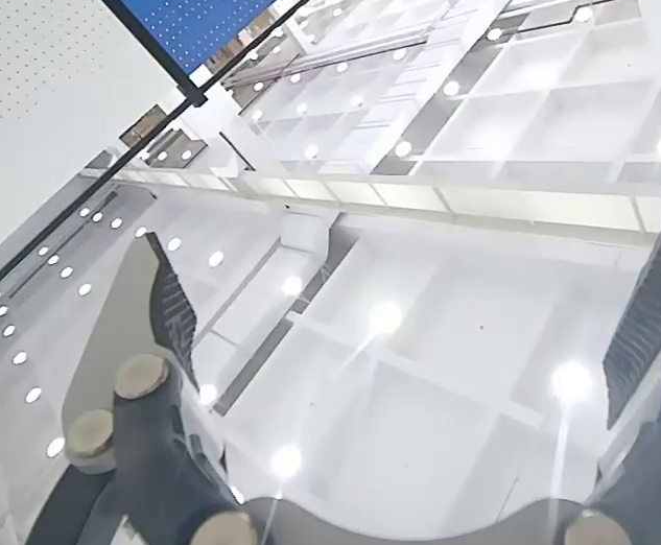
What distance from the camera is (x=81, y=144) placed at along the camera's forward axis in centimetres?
213.9

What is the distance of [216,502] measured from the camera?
2.85 inches

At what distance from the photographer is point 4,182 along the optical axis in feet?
6.66

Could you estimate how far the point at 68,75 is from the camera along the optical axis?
81.15 inches

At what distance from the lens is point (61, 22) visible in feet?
6.58

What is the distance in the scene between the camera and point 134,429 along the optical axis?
8.4cm

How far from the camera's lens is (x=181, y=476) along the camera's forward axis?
0.250 feet

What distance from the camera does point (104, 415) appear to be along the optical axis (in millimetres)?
89
